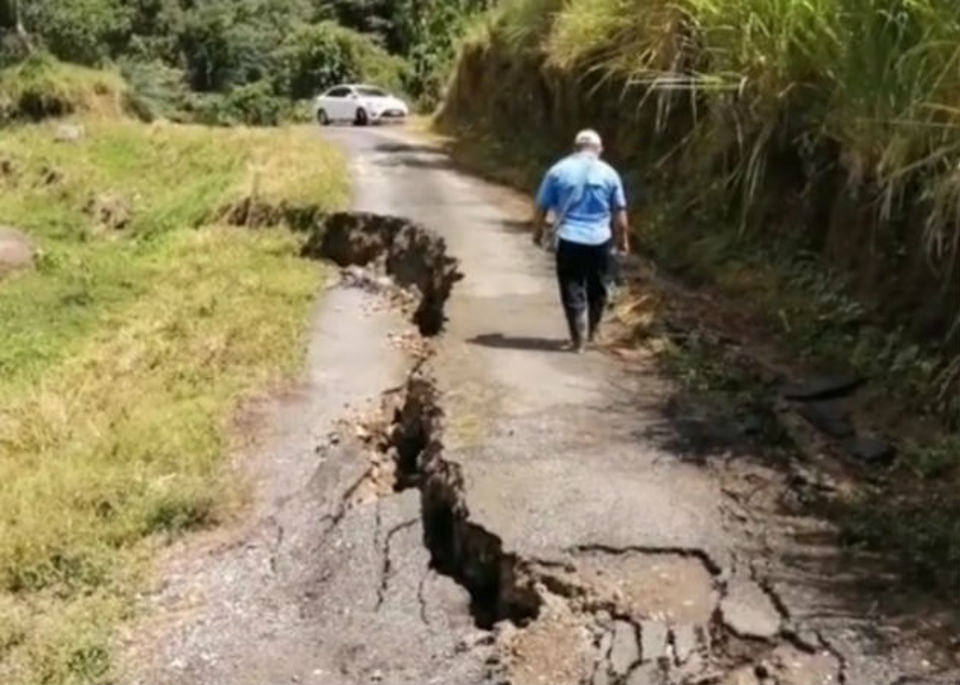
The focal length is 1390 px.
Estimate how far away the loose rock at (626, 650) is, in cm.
569.7
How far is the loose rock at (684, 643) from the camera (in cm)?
566.0
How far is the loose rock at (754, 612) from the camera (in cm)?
579.7
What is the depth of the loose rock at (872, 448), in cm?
735.2
